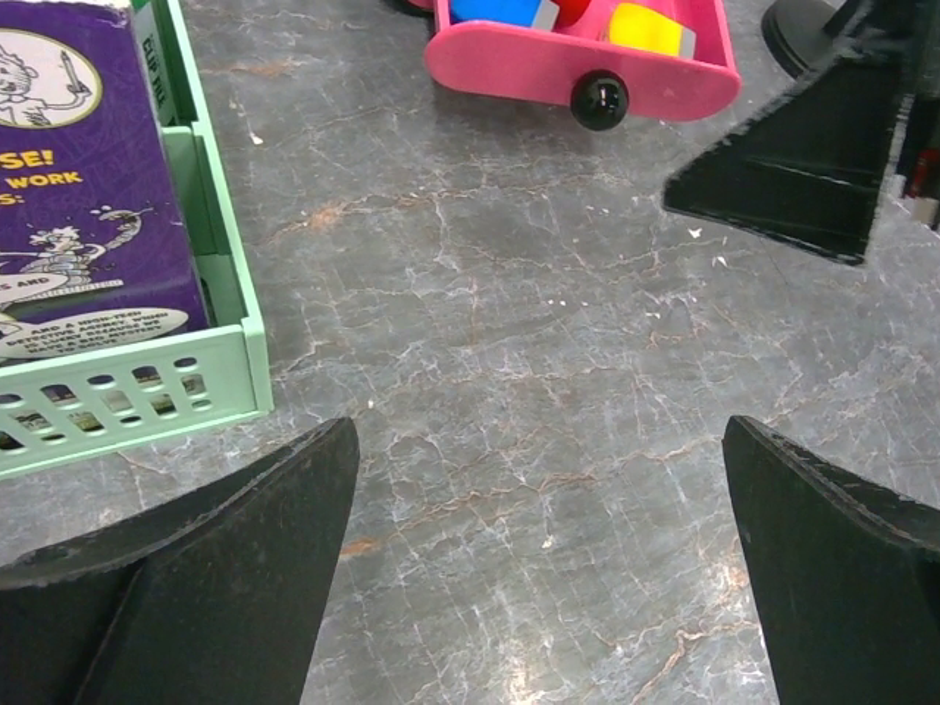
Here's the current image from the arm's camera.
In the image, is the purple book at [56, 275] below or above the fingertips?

above

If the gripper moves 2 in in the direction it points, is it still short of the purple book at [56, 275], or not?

no

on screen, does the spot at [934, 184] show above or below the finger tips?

above

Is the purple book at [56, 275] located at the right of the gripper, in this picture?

no

